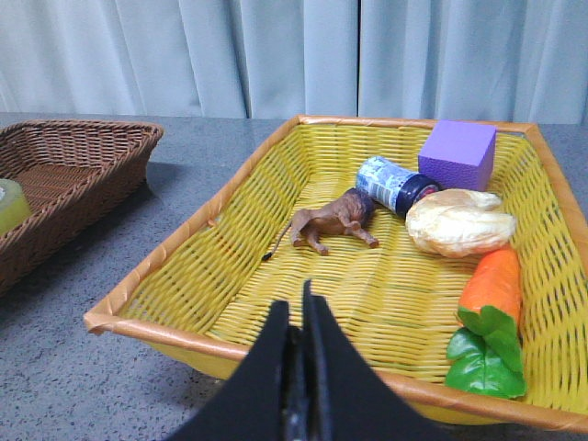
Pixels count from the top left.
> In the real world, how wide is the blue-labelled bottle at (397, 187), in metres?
0.042 metres
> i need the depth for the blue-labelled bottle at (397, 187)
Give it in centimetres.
44.4 centimetres
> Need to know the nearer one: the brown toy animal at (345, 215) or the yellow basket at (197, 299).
The yellow basket
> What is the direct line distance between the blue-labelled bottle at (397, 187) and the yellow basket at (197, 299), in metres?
0.221 metres
